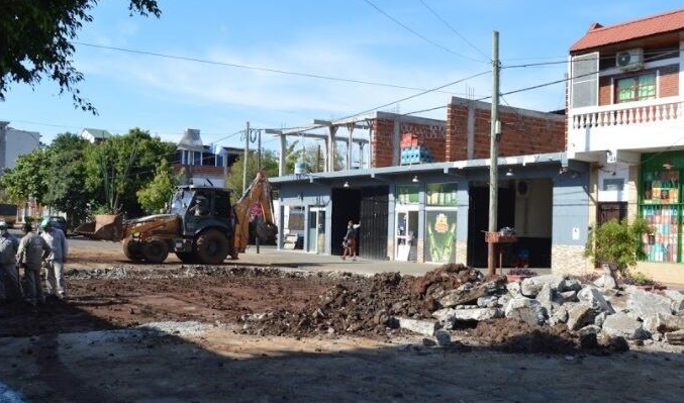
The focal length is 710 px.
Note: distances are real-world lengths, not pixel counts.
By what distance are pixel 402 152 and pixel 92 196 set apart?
3160cm

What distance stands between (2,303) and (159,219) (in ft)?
35.3

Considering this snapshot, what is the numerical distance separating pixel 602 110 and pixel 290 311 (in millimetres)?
13448

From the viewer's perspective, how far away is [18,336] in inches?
418

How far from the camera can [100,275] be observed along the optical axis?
20.6 m

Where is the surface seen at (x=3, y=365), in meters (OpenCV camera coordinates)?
(-4.20, 2.03, 8.78)

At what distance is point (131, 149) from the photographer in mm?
54467

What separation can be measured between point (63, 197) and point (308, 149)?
21.9m

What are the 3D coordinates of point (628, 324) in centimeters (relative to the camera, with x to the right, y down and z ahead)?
(473, 203, 1170)

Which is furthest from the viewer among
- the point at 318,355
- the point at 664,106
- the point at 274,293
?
the point at 664,106

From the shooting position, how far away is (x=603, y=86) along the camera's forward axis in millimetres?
23653

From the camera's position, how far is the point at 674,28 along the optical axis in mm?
20785

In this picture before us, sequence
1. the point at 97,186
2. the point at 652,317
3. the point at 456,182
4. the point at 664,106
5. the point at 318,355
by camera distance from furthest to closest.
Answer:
the point at 97,186 > the point at 456,182 > the point at 664,106 > the point at 652,317 > the point at 318,355

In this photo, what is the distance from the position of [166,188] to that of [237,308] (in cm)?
3871

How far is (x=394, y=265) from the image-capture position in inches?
1096

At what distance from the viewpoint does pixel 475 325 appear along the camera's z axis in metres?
12.4

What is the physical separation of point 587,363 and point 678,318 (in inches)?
131

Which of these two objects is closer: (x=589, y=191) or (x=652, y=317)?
(x=652, y=317)

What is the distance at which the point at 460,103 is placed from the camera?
29872mm

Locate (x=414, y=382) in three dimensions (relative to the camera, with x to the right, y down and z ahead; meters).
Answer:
(0.83, 2.05, 8.06)

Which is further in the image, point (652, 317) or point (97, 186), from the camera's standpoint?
point (97, 186)

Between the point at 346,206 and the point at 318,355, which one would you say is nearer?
the point at 318,355

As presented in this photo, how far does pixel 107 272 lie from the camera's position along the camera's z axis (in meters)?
21.2
